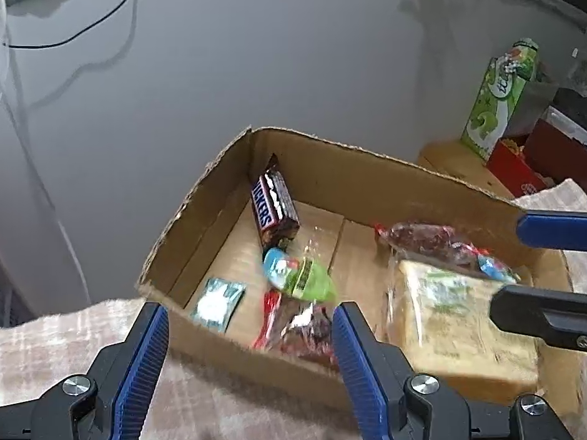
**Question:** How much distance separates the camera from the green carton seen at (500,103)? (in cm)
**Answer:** 75.1 cm

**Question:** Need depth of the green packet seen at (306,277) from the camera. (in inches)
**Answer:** 9.3 in

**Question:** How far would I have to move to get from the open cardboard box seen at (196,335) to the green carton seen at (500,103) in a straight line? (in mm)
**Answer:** 903 mm

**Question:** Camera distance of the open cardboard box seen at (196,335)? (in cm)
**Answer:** 18.0 cm

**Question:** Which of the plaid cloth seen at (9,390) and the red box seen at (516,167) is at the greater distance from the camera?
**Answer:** The red box

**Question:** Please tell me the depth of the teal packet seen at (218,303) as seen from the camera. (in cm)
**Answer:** 23.7 cm

